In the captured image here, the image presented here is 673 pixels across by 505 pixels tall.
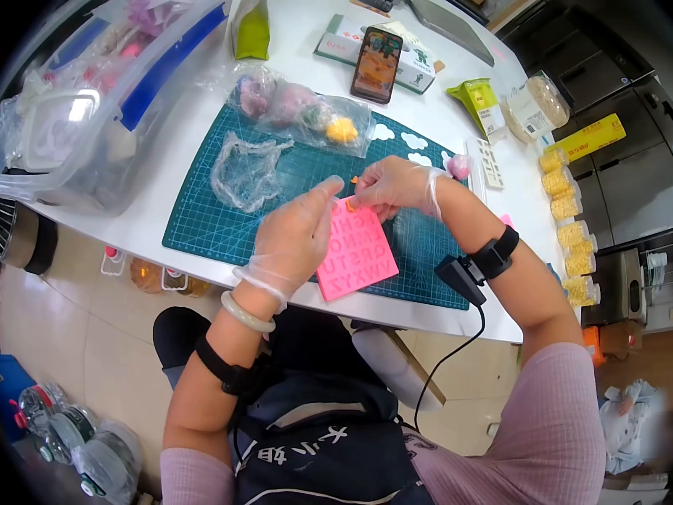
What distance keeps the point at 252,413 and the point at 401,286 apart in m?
0.350

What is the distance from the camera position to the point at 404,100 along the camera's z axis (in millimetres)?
446

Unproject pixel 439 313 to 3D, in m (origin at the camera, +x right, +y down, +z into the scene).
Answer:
(0.153, 0.091, 0.358)

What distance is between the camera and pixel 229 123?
0.314 m

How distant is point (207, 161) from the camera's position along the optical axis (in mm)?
293

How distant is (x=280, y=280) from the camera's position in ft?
0.792

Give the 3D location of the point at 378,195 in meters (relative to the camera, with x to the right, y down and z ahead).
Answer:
(0.050, -0.068, 0.302)

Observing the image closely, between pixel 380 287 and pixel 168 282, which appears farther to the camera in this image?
pixel 168 282

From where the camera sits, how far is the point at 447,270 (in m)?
0.281

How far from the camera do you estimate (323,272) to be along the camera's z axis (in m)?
0.305

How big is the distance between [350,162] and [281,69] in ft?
0.746

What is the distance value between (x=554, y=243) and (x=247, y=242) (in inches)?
31.68

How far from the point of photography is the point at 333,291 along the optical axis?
0.304 m

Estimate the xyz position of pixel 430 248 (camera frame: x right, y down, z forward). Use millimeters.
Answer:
(140, -7, 372)

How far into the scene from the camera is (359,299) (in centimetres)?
31.9

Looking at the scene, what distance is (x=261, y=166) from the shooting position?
1.010 feet

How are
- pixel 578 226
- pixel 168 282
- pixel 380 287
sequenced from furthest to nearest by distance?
pixel 168 282
pixel 578 226
pixel 380 287

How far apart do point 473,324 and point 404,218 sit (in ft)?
0.700

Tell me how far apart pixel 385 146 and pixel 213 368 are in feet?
1.282

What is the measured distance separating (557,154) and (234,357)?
999 millimetres

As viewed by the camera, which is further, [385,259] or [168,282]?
[168,282]

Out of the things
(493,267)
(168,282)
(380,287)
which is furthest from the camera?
(168,282)

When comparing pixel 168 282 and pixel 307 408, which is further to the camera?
pixel 168 282
